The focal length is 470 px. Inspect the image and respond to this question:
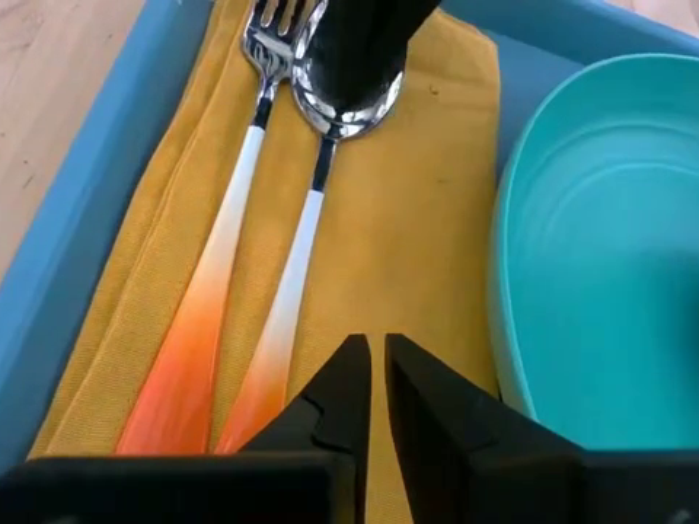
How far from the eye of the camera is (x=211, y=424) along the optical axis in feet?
0.380

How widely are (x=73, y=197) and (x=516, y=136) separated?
17.1cm

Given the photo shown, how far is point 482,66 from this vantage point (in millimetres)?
196

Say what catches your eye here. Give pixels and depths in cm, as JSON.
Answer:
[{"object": "orange-yellow napkin", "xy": [443, 189], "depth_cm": 17.1}, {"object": "fork", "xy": [241, 189], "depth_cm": 14.2}, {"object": "spoon", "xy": [302, 232], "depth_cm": 14.6}]

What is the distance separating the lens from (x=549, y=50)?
0.235m

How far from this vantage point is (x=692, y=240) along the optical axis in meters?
0.202

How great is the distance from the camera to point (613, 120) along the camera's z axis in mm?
206

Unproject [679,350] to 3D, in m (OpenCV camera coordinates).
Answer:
(0.119, 0.032, 0.174)

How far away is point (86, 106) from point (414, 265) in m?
0.120

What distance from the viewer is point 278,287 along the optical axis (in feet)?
0.448

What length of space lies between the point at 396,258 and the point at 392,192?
24 millimetres

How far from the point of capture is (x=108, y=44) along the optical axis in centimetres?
16.4

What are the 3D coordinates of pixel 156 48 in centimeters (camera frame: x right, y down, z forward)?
(-6.1, -6.7, 14.6)

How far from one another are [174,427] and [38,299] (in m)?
0.044

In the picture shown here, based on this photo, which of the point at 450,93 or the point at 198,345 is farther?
the point at 450,93

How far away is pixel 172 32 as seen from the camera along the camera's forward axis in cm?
15.2

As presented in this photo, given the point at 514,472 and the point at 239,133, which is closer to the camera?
the point at 514,472

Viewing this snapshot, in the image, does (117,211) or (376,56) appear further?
(376,56)
